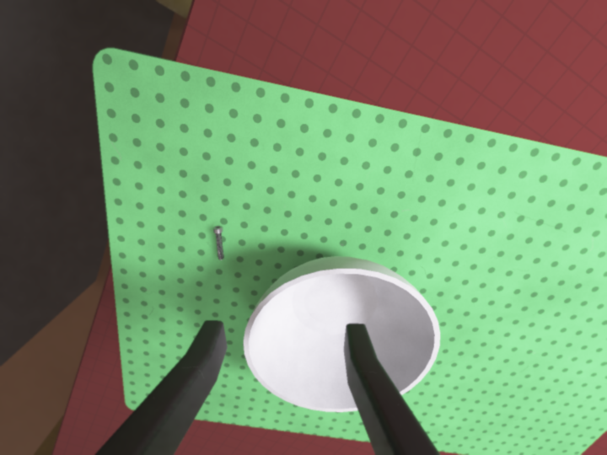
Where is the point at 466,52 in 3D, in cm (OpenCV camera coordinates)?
(8.4, -9.0, 14.9)

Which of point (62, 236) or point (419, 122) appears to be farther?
point (62, 236)

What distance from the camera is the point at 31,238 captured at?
69.9 centimetres

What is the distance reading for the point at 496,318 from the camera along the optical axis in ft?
0.73

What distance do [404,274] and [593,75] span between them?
0.15 metres

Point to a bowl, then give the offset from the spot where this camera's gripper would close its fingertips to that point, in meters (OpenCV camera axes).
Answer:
[315,328], offset (0.018, 0.028, 0.093)

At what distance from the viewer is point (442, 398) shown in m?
0.26

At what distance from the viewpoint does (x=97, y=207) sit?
93.3cm

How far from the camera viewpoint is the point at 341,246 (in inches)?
7.73

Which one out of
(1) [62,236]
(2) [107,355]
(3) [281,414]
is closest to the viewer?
(2) [107,355]

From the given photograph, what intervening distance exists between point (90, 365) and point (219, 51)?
0.27 meters

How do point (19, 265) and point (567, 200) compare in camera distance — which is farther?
point (19, 265)

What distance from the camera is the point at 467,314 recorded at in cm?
22.1

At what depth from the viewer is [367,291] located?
207 millimetres

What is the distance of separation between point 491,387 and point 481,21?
27.8 cm

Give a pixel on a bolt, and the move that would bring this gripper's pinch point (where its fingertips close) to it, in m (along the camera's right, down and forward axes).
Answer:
[219, 241], offset (-0.047, -0.039, 0.062)

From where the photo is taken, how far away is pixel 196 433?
290 mm

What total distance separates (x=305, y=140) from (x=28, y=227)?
81.4cm

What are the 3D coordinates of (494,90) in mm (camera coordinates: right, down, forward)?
(103, -74, 156)
